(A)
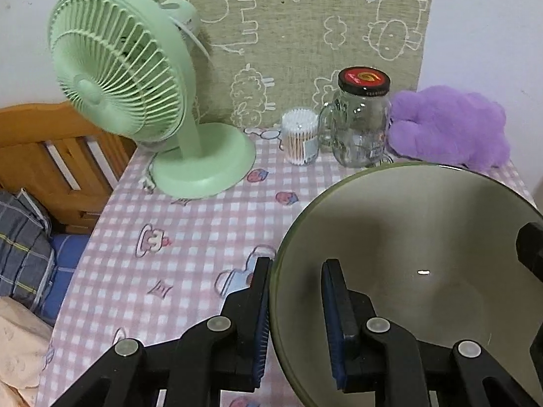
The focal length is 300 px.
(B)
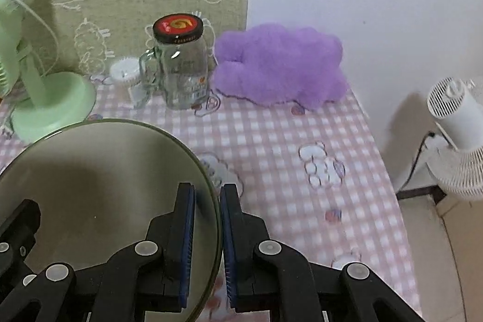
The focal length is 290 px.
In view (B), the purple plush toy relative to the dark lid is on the right.
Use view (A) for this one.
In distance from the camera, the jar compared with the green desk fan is farther.
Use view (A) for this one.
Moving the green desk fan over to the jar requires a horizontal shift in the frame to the right.
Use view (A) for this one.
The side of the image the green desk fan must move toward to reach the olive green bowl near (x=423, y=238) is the right.
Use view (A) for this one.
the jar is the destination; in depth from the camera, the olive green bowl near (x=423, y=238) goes farther
